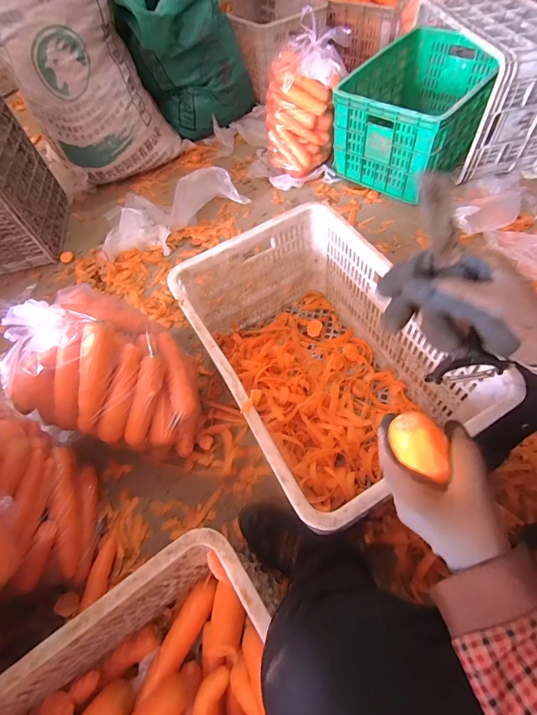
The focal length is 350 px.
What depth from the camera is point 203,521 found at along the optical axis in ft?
2.228

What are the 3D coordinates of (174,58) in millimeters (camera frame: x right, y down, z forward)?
(-301, -965, 1108)

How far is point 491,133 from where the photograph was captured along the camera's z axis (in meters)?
0.974

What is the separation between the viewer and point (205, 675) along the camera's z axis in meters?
0.543

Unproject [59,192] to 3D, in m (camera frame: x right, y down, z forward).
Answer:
(-0.686, -0.546, 1.156)

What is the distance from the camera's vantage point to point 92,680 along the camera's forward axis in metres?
0.533

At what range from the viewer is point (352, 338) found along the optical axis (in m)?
0.829

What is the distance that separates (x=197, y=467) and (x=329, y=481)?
0.274 metres

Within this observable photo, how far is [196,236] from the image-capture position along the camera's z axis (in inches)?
42.67

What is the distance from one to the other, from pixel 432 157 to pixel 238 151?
71.0cm

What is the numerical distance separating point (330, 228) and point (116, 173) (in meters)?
0.902

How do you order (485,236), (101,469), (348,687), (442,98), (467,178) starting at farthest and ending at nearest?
(442,98) → (467,178) → (485,236) → (101,469) → (348,687)

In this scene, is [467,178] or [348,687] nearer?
[348,687]

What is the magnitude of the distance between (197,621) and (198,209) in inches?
41.52

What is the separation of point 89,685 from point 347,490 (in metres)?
0.479

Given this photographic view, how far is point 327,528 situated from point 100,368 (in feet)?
1.475

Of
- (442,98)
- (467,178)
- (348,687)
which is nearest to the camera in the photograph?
(348,687)

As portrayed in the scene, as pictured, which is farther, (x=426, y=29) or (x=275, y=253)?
(x=426, y=29)

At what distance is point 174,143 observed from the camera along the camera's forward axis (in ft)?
4.237

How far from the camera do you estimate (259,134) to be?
1.341 metres

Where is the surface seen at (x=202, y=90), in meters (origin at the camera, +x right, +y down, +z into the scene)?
(-0.232, -0.937, 1.207)

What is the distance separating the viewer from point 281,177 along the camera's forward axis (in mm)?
1133

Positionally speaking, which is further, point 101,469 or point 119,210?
point 119,210
